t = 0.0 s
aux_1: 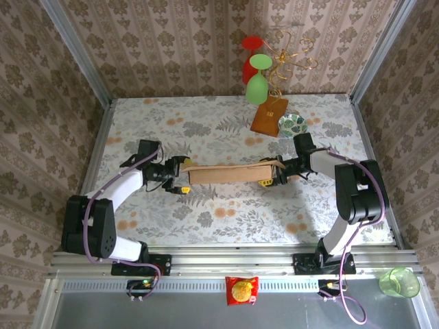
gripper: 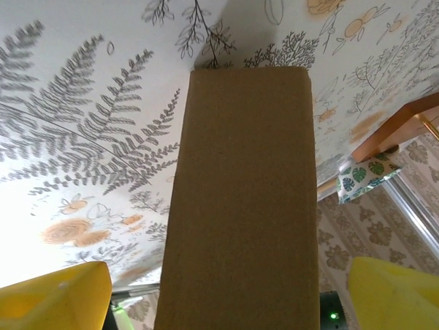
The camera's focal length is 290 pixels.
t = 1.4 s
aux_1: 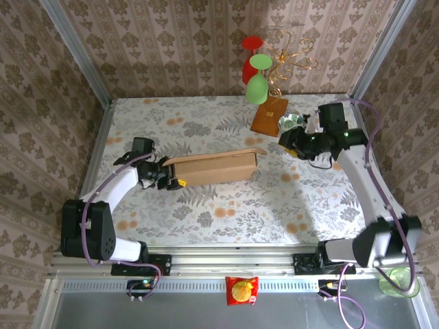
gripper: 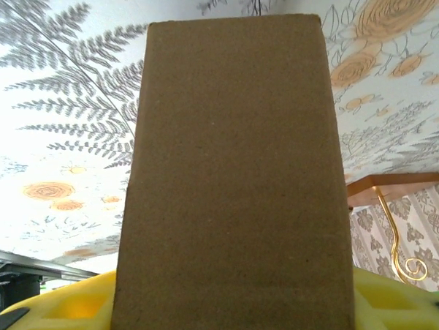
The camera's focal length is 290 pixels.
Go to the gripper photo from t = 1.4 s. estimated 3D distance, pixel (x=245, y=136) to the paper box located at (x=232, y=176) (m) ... 0.011
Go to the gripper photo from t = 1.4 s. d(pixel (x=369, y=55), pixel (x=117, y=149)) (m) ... 0.161
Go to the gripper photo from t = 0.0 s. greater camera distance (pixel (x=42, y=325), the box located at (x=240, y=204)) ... box located at (x=240, y=204)
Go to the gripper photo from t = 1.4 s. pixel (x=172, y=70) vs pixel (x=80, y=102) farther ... pixel (x=80, y=102)
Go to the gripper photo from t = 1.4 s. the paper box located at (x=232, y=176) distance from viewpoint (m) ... 0.071
